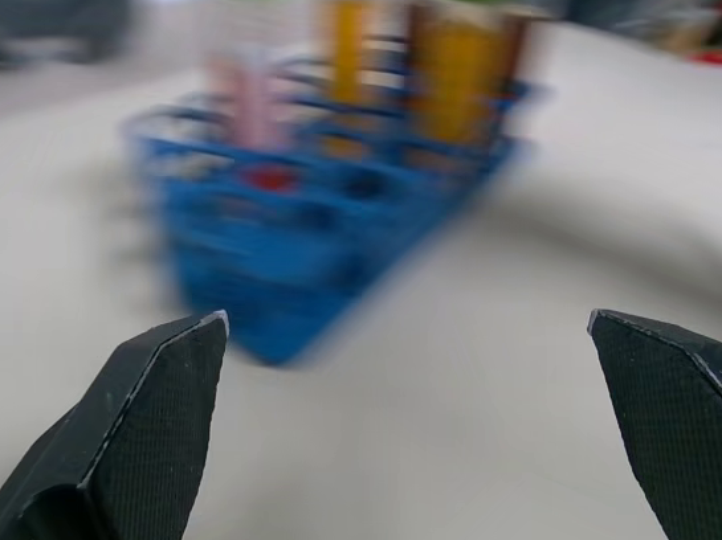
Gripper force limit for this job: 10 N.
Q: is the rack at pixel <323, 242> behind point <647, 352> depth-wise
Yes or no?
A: yes
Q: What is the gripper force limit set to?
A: 10 N
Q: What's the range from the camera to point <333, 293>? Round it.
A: 23 centimeters
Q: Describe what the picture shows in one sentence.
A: A blurry blue rack holding several tube-like items, some yellow-orange and one pinkish, stands on a pale surface, with two dark gripper fingers in the foreground.
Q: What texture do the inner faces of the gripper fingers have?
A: Fine ridges
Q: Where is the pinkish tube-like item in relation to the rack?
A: The pinkish tube-like item is in the rack.
